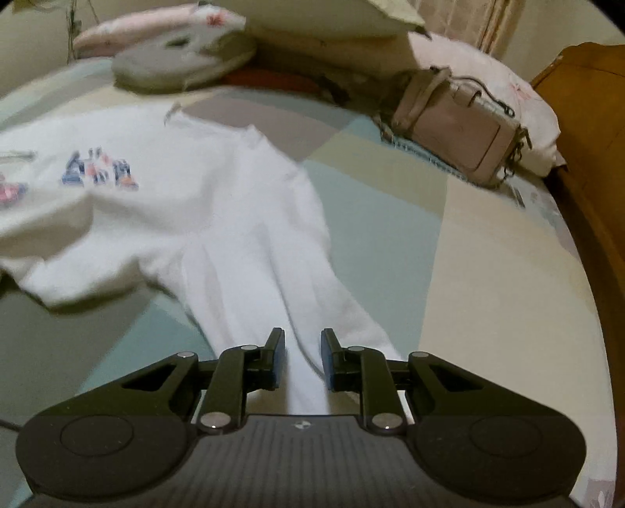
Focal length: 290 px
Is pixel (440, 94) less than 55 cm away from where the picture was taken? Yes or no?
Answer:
yes
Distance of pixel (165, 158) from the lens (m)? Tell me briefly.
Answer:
The camera sees pixel (165, 158) at a depth of 0.290 m.
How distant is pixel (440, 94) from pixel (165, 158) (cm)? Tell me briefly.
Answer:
The distance of pixel (165, 158) from pixel (440, 94) is about 42.6 cm.
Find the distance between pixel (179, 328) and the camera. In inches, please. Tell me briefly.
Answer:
Pixel (179, 328) sits 6.9 in from the camera.
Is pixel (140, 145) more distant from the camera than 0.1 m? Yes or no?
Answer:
yes
